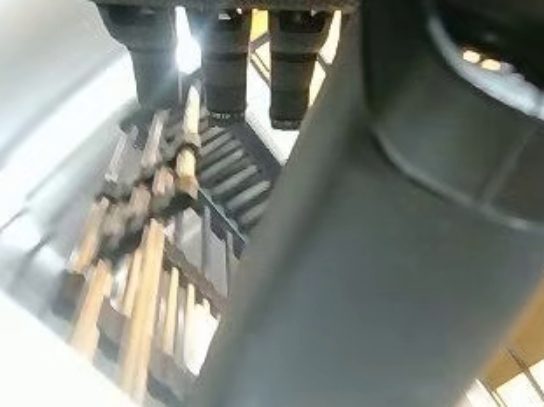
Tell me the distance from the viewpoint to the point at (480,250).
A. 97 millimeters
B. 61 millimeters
B. 61 millimeters
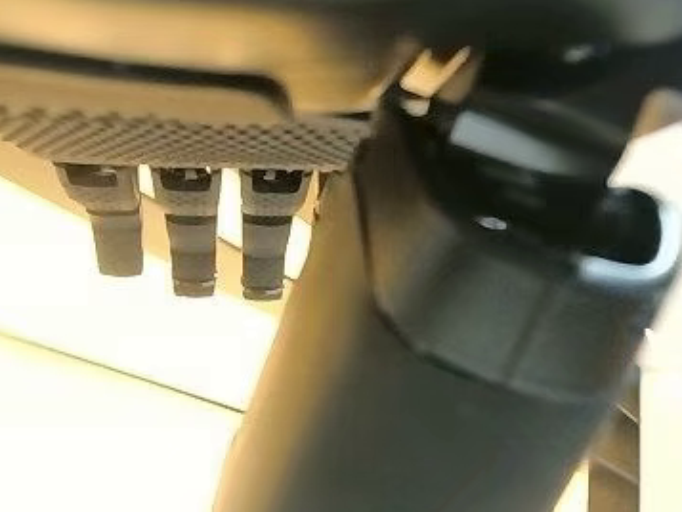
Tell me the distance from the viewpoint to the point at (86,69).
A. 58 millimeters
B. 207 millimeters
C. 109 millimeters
A. 58 millimeters
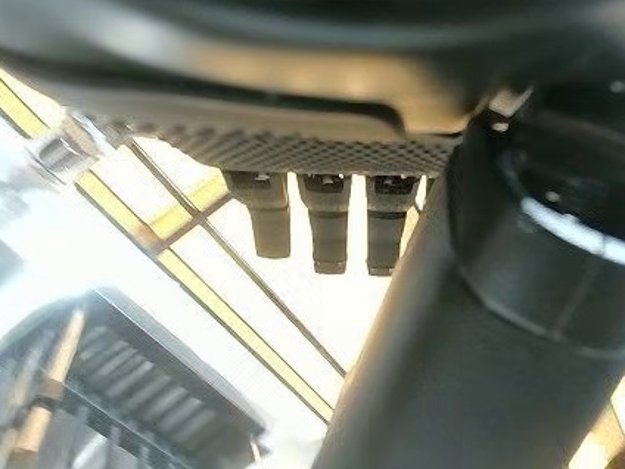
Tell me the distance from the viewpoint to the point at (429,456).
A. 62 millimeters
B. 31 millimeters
A. 62 millimeters
